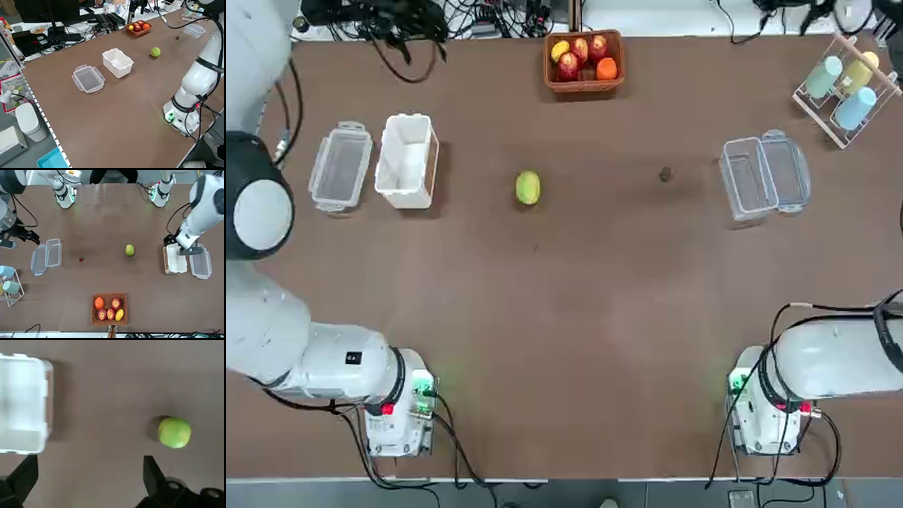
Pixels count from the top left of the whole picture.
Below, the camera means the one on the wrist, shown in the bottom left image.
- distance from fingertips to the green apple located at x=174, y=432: 14.0 in.
